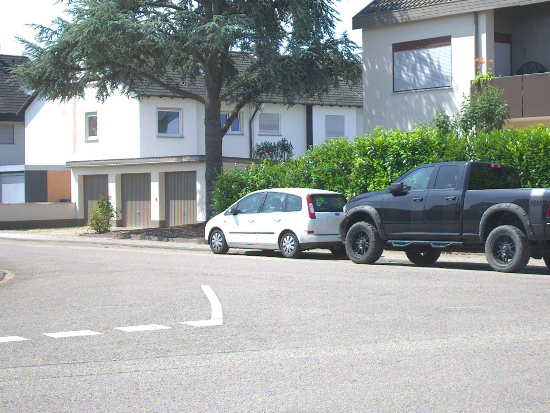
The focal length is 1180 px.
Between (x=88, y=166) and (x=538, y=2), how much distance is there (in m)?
23.2

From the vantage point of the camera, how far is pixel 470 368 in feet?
30.0

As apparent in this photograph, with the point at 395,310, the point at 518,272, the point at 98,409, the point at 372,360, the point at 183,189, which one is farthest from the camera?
the point at 183,189

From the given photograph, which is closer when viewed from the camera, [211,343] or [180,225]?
[211,343]

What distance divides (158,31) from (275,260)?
12.0 metres

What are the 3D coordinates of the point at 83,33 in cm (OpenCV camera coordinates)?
(-562, -501, 3452)

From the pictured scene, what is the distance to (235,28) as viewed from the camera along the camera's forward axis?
33.8 meters

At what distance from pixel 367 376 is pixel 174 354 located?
2167 millimetres

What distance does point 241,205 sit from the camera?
93.0 ft

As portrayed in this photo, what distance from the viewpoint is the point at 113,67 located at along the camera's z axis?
128ft

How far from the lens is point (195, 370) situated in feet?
30.8

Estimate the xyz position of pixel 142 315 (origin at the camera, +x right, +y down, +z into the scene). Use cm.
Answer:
(-155, 126, 1378)

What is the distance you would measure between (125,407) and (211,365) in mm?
2058

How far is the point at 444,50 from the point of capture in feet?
116

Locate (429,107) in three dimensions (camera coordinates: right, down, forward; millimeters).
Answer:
(4697, -2985, 35728)

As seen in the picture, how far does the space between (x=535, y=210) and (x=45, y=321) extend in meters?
10.2

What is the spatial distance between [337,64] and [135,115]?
17.2 meters

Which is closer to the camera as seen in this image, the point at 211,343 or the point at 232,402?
the point at 232,402

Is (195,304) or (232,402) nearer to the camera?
(232,402)

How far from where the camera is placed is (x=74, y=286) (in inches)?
736

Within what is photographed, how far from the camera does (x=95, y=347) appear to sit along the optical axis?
35.4 feet

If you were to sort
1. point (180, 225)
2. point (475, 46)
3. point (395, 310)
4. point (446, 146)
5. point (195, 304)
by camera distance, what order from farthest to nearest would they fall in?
point (180, 225) > point (475, 46) > point (446, 146) > point (195, 304) > point (395, 310)

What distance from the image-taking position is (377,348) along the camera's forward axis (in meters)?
10.5
